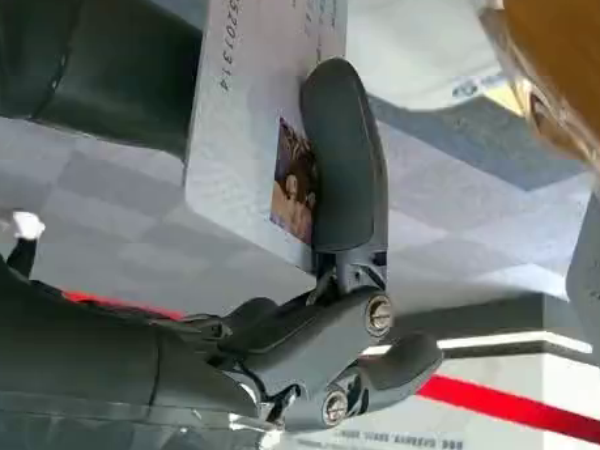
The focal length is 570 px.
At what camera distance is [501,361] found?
10.726 feet

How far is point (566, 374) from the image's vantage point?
119.04 inches

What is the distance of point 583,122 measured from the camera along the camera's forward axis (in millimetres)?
93

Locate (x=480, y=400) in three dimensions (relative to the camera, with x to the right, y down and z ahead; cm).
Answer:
(30.8, 29.9, 95.1)

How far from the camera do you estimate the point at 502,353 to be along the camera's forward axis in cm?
327.7

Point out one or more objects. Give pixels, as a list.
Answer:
- card (260, 58)

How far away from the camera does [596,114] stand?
9.5cm

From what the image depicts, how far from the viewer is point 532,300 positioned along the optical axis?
10.594ft

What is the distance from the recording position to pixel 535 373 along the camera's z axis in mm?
3048

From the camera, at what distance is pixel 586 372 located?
121.17 inches
